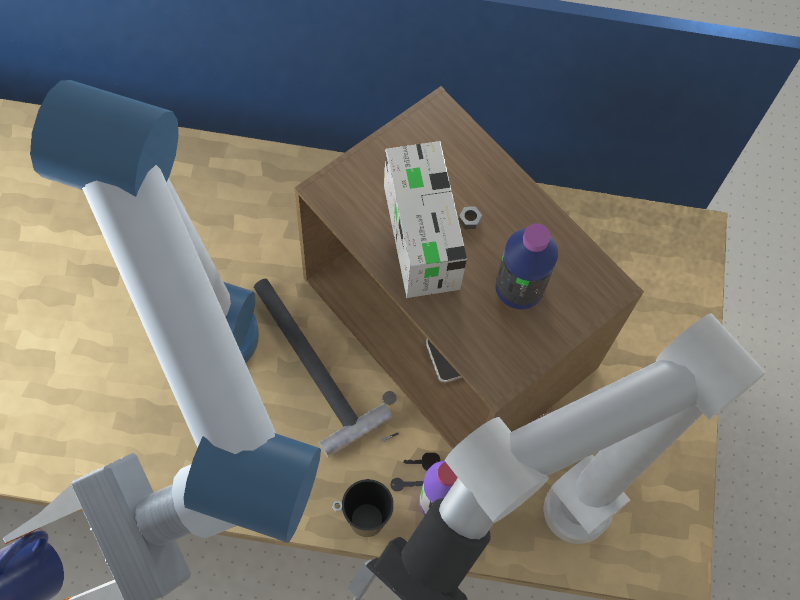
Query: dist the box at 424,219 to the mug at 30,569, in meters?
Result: 0.59
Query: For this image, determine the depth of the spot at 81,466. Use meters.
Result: 1.57
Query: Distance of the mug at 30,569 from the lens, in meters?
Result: 1.17
